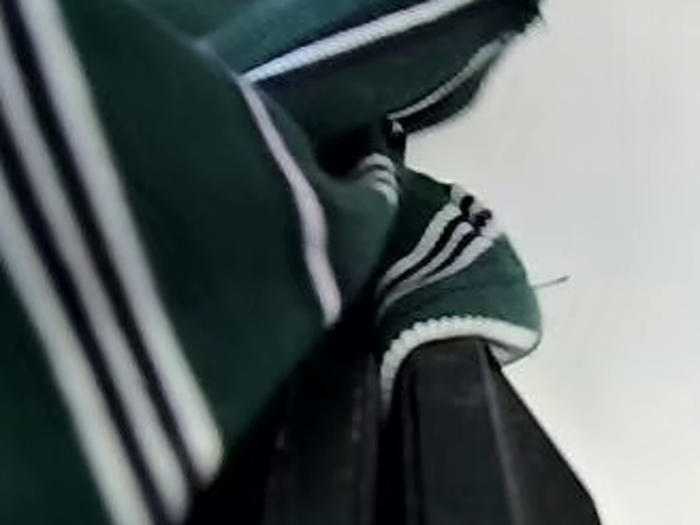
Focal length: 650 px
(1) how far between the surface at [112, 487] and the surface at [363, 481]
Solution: 2.2 centimeters
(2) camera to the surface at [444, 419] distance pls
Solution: 6.4 centimeters
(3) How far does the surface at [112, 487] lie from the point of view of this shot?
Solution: 5.9 centimeters
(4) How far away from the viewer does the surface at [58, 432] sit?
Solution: 5.9 centimeters
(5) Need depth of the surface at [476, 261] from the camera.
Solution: 8.3 centimeters
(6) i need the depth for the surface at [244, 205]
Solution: 6.5 centimeters
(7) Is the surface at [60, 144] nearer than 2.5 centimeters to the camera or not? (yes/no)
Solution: No
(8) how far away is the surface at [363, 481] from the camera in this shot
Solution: 6.2 centimeters
